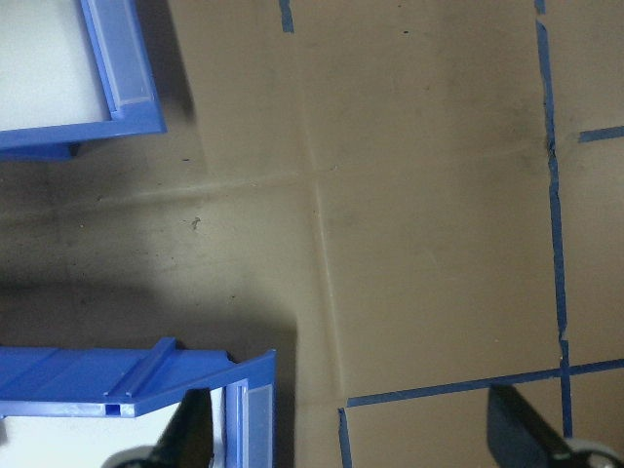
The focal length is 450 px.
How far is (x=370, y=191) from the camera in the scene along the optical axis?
439 millimetres

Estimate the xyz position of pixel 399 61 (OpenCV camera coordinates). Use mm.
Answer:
(78, -161, 423)

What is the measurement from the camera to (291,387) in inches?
18.30

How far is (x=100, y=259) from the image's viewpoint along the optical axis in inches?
17.44

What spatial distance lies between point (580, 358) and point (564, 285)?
0.268ft

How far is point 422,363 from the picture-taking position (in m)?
0.46

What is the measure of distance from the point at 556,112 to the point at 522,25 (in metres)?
0.09

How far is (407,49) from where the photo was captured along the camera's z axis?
1.384 feet

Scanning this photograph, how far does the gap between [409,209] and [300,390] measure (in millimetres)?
216

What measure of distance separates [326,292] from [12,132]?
296mm

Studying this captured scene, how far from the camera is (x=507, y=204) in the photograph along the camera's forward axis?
17.45 inches

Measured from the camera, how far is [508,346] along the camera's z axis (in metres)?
0.46

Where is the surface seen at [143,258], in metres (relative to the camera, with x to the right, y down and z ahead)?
(-0.169, 0.025, 0.444)

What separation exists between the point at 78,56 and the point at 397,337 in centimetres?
40.2

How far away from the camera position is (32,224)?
437 millimetres

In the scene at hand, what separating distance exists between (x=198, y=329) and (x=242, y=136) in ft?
0.65

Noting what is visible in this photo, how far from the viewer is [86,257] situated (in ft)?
1.45

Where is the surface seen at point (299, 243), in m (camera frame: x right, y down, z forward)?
(-0.016, 0.010, 0.444)
